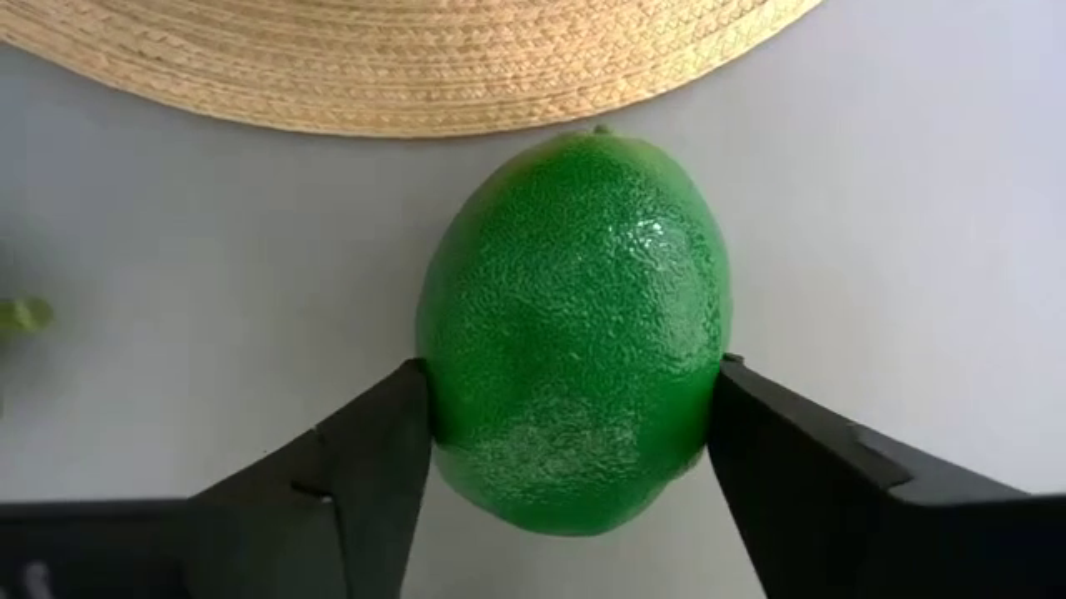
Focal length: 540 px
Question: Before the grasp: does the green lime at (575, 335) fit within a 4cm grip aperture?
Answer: No.

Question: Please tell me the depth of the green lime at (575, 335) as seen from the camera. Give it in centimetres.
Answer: 8.8cm.

